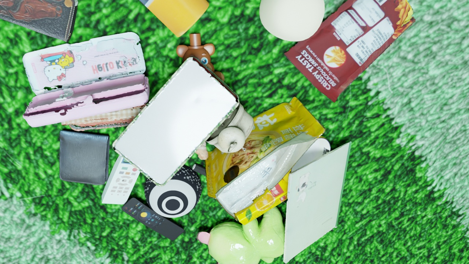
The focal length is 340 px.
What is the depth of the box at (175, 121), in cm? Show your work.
Edges: (219, 78), (138, 169)
True span across the line of sight ≈ 20.4 cm
Span in pixels = sqrt((219 - 138)^2 + (169 - 78)^2) = 122 px
Distance from the camera = focal length * true span / span in pixels = 340 * 20.4 / 122 = 56.9 cm
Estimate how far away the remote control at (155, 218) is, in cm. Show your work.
Edges: (125, 202), (178, 236)
True span across the line of sight ≈ 13.7 cm
Span in pixels = sqrt((178 - 125)^2 + (236 - 202)^2) = 63 px
Distance from the camera = focal length * true span / span in pixels = 340 * 13.7 / 63 = 73.9 cm
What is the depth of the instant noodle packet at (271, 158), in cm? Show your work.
Edges: (209, 196), (313, 115)
True span across the line of sight ≈ 24.4 cm
Span in pixels = sqrt((313 - 209)^2 + (196 - 115)^2) = 132 px
Distance from the camera = focal length * true span / span in pixels = 340 * 24.4 / 132 = 62.8 cm
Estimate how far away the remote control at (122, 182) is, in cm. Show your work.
Edges: (123, 158), (102, 203)
True span across the line of sight ≈ 10.1 cm
Span in pixels = sqrt((123 - 102)^2 + (203 - 158)^2) = 50 px
Distance from the camera = focal length * true span / span in pixels = 340 * 10.1 / 50 = 68.7 cm
